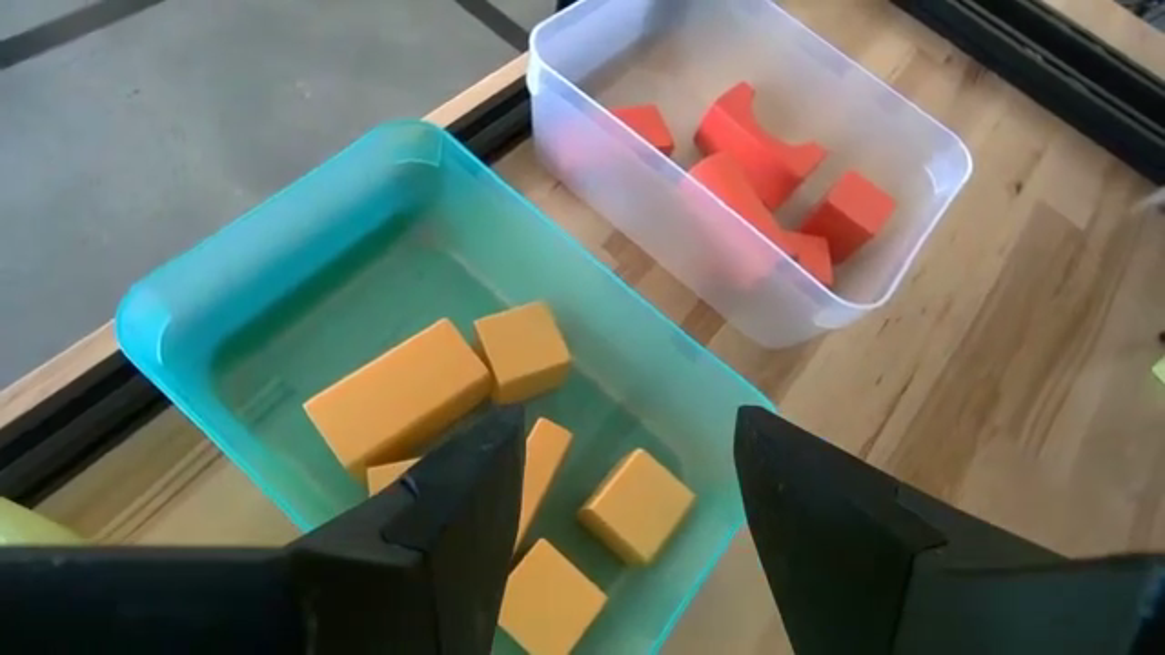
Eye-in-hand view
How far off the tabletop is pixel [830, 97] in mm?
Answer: 44 millimeters
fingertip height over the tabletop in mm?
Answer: 137 millimeters
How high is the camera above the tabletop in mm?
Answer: 240 millimeters
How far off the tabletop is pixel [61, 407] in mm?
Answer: 18 millimeters
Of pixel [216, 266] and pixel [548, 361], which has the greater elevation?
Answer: pixel [216, 266]
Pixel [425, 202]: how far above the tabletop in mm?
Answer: 22 millimeters
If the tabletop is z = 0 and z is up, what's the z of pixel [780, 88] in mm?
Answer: 30 millimeters
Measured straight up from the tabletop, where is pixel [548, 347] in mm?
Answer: 31 millimeters
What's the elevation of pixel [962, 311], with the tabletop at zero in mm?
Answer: 0 millimeters
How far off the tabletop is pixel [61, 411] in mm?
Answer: 18 millimeters
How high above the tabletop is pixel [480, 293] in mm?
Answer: 0 millimeters
